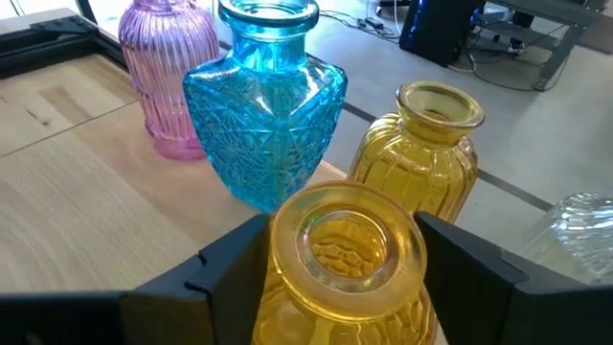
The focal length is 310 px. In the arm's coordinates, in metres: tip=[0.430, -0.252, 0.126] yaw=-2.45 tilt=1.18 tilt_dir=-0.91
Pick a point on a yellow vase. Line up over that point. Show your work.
Yellow vase: pixel (346, 259)
Spot straight below the gripper: (342, 225)
Gap right in the picture ≈ -0.001 m
Gap up in the picture ≈ -0.017 m
Picture right, in the arm's axes = (cos(yaw), sin(yaw)) = (cos(-2.45), sin(-2.45)) = (-0.770, -0.638)
Picture up, in the arm's axes = (-sin(yaw), cos(yaw)) = (0.638, -0.770)
Move = gap right · picture right + gap up · picture up = -0.001 · (-0.770, -0.638) + (-0.017) · (0.638, -0.770) = (-0.010, 0.014) m
Goal = tip + move = (0.430, -0.252) + (-0.010, 0.014) = (0.420, -0.238) m
Distance to move = √((-0.010)² + 0.014²) = 0.017 m
Already lined up (within 0.02 m)? 0.017 < 0.02, so yes
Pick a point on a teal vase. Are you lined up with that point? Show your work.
Teal vase: pixel (265, 114)
Spot straight below the gripper: (342, 225)
Gap right in the picture ≈ -0.033 m
Gap up in the picture ≈ 0.057 m
Picture right, in the arm's axes = (cos(yaw), sin(yaw)) = (cos(-2.45), sin(-2.45)) = (-0.770, -0.638)
Picture up, in the arm's axes = (-sin(yaw), cos(yaw)) = (0.638, -0.770)
Move = gap right · picture right + gap up · picture up = -0.033 · (-0.770, -0.638) + 0.057 · (0.638, -0.770) = (0.062, -0.023) m
Goal = tip + move = (0.430, -0.252) + (0.062, -0.023) = (0.492, -0.275) m
Distance to move = √(0.062² + (-0.023)²) = 0.066 m
Lined up (within 0.02 m)? 0.066 ≥ 0.02, so no
